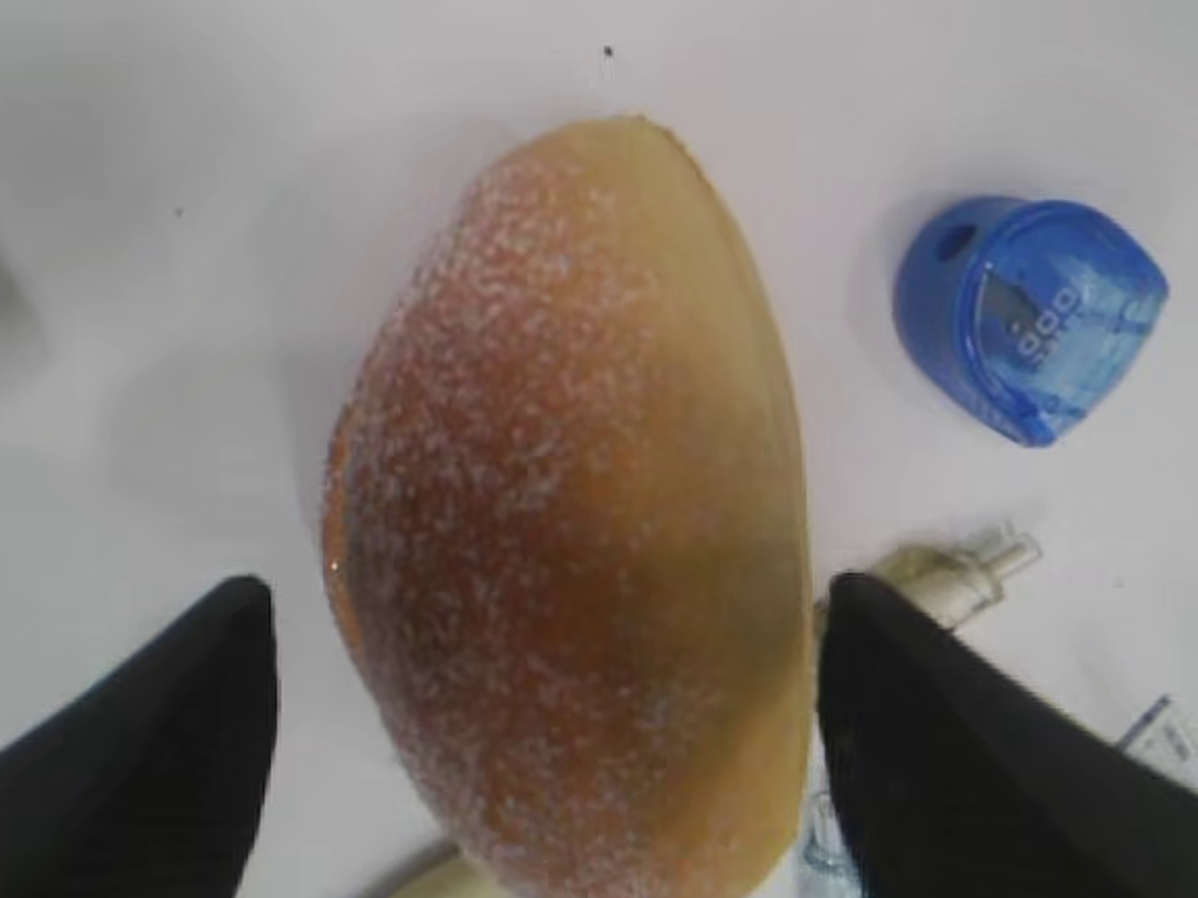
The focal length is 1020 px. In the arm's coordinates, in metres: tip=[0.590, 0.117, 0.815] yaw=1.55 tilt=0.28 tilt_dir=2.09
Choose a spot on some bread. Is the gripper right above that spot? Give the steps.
Bread: pixel (573, 517)
Where the gripper would land: (551, 648)
Gap right in the picture ≈ -0.001 m
Gap up in the picture ≈ 0.021 m
Picture right, in the arm's axes = (cos(yaw), sin(yaw)) = (cos(1.55), sin(1.55)) = (0.021, 1.000)
Picture up, in the arm's axes = (-sin(yaw), cos(yaw)) = (-1.000, 0.021)
Move = gap right · picture right + gap up · picture up = -0.001 · (0.021, 1.000) + 0.021 · (-1.000, 0.021) = (-0.021, -0.001) m
New position = tip + move = (0.590, 0.117) + (-0.021, -0.001) = (0.569, 0.116) m
Distance to move = √((-0.021)² + (-0.001)²) = 0.021 m
Lined up (within 0.02 m)? 0.021 ≥ 0.02, so no
